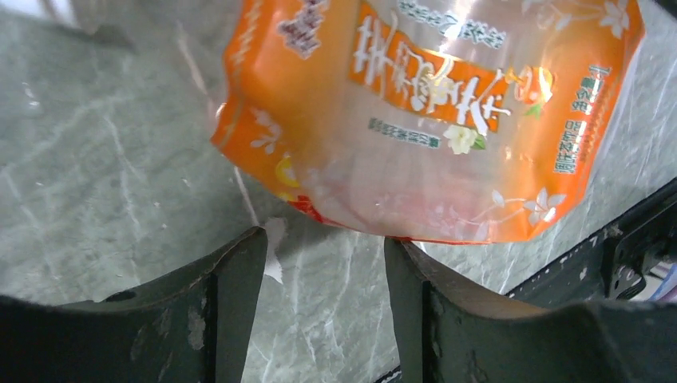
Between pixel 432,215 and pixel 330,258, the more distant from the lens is pixel 330,258.
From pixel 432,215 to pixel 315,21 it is 6.8cm.
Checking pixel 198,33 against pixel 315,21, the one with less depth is pixel 315,21.
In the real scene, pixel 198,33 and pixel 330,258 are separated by 11.3cm, point to point.
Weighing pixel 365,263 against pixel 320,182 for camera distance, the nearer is pixel 320,182.
